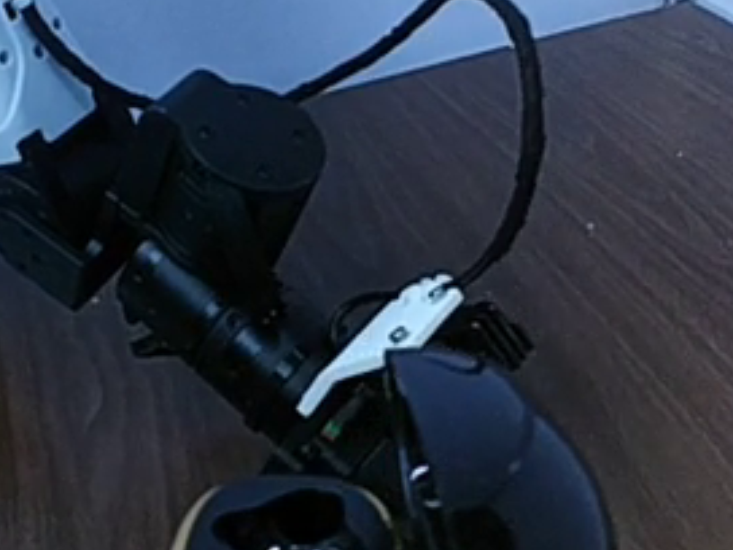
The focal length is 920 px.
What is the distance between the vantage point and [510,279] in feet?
1.772

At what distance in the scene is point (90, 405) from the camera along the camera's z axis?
486 millimetres

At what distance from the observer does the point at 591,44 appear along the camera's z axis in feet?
2.587

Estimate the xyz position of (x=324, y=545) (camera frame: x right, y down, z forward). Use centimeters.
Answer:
(-0.4, 2.7, 8.8)

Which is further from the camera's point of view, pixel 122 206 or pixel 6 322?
pixel 6 322

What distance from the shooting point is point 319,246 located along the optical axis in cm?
58.7

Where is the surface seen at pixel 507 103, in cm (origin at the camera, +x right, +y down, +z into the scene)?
(11.3, -13.3, 70.8)

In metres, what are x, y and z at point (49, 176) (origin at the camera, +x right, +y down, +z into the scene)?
(-0.131, -0.039, 0.361)

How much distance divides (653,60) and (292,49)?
0.320 meters

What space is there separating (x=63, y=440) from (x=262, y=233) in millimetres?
201

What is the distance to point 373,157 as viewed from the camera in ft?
2.195

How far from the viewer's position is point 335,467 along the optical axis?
0.348 meters

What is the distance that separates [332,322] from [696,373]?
203 mm

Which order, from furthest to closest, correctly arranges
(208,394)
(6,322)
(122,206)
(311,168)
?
(6,322) → (208,394) → (122,206) → (311,168)

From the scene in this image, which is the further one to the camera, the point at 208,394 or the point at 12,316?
the point at 12,316

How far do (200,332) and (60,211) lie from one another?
0.078 meters

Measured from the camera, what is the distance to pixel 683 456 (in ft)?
1.368

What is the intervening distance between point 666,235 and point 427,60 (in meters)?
0.340

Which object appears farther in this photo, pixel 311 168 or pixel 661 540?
pixel 661 540

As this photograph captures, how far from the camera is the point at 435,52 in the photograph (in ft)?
2.672

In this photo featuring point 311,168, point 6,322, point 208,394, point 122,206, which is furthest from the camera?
point 6,322

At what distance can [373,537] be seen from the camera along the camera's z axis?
0.291 ft

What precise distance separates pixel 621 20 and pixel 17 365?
62.5 cm
